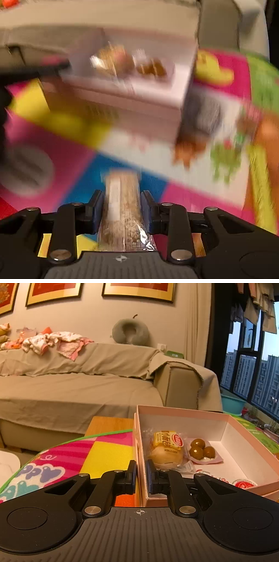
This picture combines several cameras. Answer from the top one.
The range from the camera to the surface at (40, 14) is 101 centimetres.
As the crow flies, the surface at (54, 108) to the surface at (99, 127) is 8 centimetres.
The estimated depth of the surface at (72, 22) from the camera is 86 centimetres.
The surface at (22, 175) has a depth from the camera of 22 centimetres.
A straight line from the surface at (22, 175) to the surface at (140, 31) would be 32 centimetres long.
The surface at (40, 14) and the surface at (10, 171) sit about 124 centimetres from each other.
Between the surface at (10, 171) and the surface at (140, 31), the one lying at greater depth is the surface at (140, 31).
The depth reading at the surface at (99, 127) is 28 centimetres.
